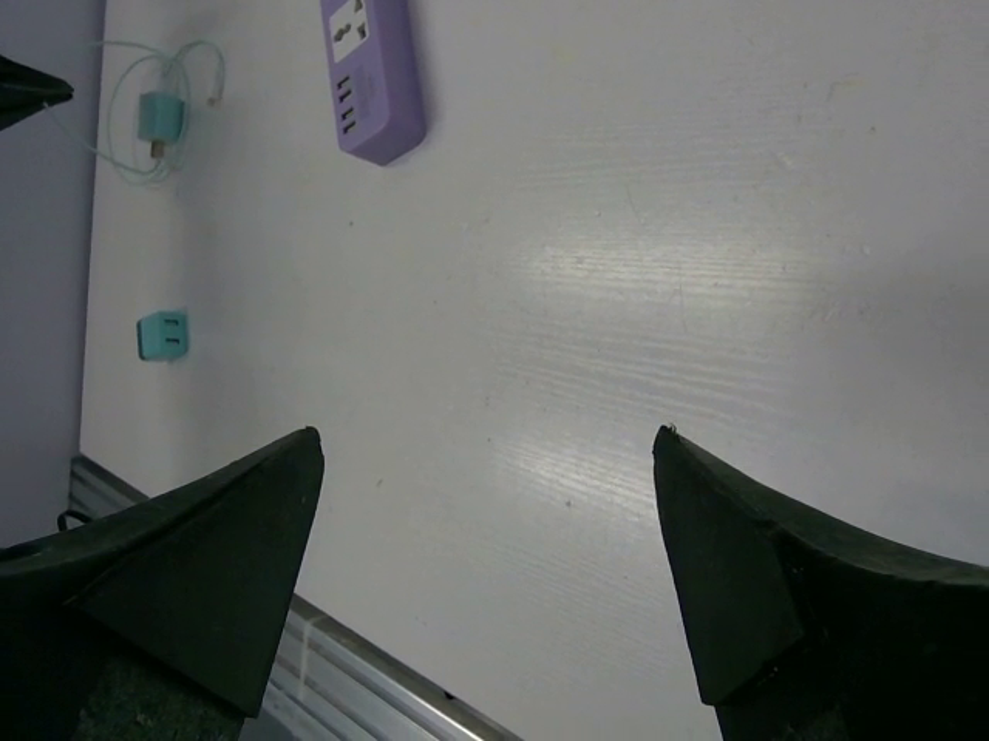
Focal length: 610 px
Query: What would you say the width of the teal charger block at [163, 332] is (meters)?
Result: Around 0.047 m across.
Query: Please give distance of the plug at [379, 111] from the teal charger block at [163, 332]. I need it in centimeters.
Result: 33.5 cm or so.
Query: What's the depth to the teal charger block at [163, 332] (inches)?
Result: It's 22.0 in away.
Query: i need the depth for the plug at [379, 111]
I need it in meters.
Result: It's 0.361 m away.
